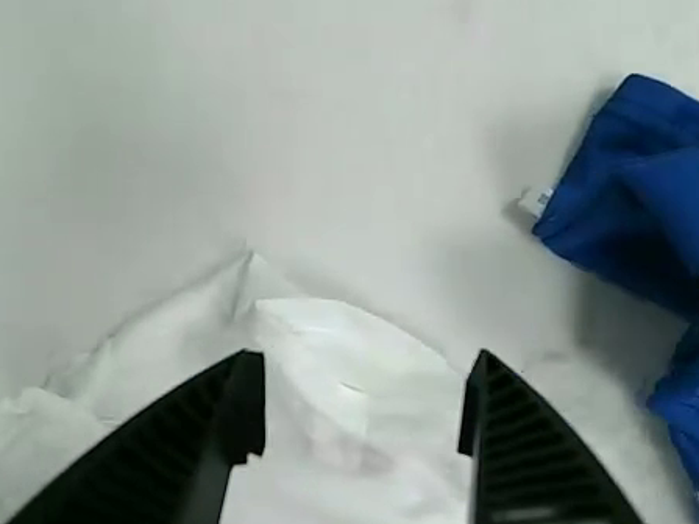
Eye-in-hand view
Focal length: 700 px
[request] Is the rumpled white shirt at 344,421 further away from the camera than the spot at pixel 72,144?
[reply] nope
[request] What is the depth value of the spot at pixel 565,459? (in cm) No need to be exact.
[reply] 10
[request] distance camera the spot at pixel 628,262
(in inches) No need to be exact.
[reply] 11
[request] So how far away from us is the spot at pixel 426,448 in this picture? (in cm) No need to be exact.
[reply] 27
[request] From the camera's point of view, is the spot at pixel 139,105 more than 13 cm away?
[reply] yep
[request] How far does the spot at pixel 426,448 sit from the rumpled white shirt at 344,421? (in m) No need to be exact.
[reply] 0.03
